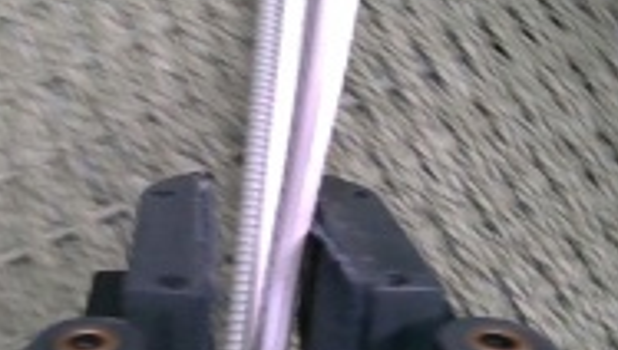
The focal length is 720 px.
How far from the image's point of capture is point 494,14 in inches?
9.35

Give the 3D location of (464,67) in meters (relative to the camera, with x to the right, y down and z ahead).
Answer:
(0.046, -0.032, 0.229)

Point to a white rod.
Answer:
(315, 41)

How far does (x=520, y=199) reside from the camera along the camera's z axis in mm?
213

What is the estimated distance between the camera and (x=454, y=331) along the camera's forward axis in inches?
3.13

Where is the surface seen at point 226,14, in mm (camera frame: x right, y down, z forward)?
(-26, -49, 222)

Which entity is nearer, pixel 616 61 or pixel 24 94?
pixel 24 94

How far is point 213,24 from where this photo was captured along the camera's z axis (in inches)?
8.68

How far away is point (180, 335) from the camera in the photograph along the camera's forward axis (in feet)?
0.261

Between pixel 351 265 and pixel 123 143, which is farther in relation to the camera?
pixel 123 143

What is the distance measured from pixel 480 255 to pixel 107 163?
0.107 meters

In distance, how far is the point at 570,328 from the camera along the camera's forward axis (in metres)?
0.201

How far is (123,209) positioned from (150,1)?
6.8 centimetres

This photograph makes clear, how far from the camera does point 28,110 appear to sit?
0.654ft

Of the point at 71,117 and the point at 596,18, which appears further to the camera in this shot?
the point at 596,18

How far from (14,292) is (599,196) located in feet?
0.544

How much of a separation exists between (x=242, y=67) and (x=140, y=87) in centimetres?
3.1

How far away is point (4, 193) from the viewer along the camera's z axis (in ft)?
0.622
